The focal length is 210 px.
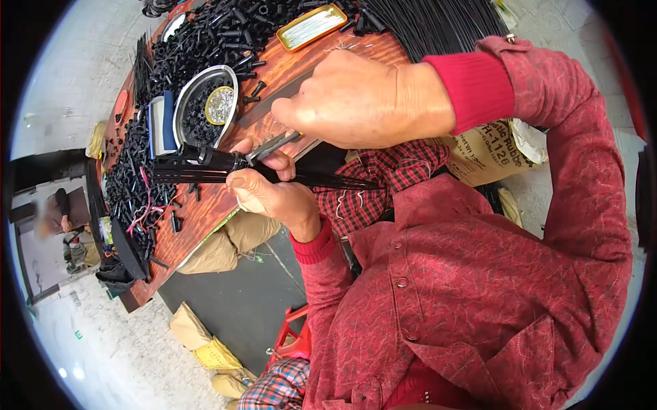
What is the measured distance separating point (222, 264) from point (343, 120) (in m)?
1.105

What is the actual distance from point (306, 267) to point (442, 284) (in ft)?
0.641

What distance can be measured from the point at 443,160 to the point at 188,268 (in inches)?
44.82

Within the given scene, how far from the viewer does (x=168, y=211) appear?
0.505 meters

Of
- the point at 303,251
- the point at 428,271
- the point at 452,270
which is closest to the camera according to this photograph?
the point at 452,270

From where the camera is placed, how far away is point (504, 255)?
13.4 cm

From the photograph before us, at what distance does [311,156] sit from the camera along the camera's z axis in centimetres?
61.7

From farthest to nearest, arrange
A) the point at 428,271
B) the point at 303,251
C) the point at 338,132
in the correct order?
1. the point at 303,251
2. the point at 428,271
3. the point at 338,132

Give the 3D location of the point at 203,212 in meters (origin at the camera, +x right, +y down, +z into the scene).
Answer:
(-0.332, 0.033, 0.470)

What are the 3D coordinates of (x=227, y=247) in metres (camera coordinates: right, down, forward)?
(-0.507, 0.235, 0.910)

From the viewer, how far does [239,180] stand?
188 mm

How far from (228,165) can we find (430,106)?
177 millimetres

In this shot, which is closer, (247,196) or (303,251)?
(247,196)

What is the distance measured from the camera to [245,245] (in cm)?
107.6

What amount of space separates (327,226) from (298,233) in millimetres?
51

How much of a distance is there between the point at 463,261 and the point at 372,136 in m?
0.139

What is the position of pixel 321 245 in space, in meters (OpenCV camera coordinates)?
(-0.014, 0.064, 0.287)

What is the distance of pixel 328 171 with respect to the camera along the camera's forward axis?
67.9 cm

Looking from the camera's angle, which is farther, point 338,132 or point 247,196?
point 247,196

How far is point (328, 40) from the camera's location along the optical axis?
34.3 centimetres

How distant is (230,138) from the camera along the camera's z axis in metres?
0.414

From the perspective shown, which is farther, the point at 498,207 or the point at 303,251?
the point at 498,207

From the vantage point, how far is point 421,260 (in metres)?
0.212
